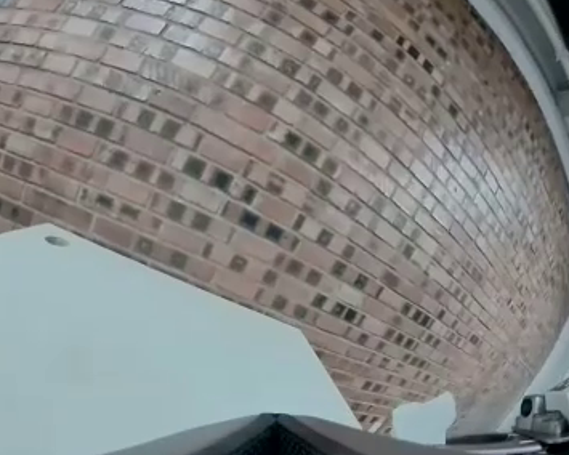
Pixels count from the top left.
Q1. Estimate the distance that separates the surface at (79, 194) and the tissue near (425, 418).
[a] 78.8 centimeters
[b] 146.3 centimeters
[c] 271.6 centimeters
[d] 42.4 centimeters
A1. [a] 78.8 centimeters

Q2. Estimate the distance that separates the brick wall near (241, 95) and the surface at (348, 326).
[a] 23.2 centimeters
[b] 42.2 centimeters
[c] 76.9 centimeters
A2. [c] 76.9 centimeters

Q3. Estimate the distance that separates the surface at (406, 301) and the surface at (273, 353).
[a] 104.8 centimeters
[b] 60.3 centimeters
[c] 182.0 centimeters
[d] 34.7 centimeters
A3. [b] 60.3 centimeters

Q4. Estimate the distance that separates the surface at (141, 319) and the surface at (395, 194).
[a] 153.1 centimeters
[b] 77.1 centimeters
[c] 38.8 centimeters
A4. [b] 77.1 centimeters

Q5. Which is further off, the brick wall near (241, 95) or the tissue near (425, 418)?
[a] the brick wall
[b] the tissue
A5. [a] the brick wall

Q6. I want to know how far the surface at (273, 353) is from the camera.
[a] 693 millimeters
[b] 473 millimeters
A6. [b] 473 millimeters

